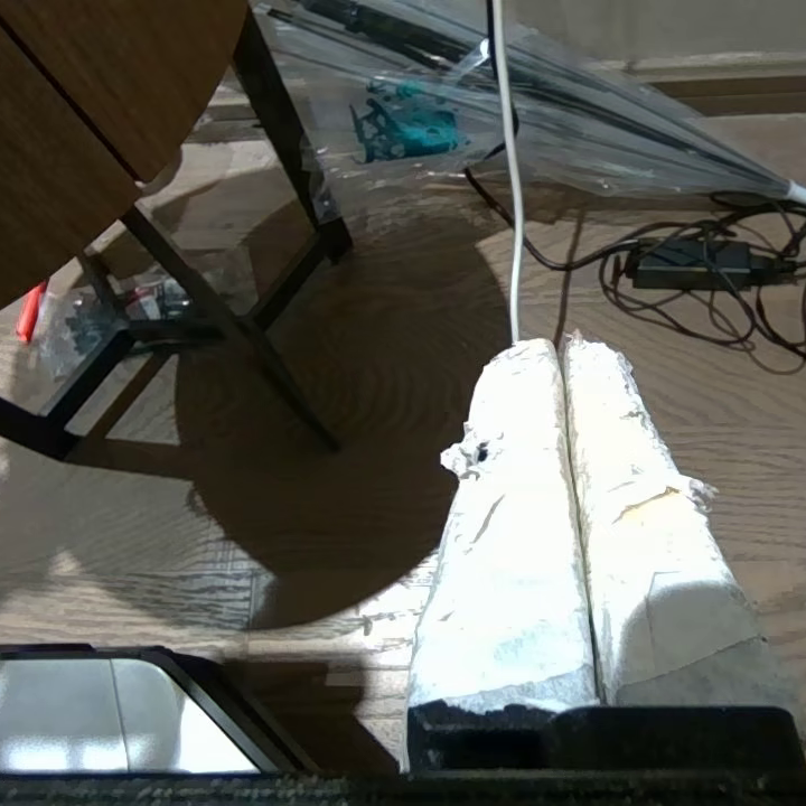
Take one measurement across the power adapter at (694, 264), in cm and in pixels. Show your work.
True span: about 15.7 cm
Endpoints: (629, 264), (786, 264)
Apparent span = 786 - 629 = 157 px
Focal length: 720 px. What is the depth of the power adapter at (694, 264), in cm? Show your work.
Depth = focal length * true span / apparent span = 720 * 15.7 / 157 = 72.0 cm
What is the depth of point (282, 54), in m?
0.618
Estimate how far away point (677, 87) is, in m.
0.748
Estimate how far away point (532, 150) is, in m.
0.695
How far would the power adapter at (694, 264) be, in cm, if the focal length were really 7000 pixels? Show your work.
Depth = focal length * true span / apparent span = 7000 * 15.7 / 157 = 700.0 cm
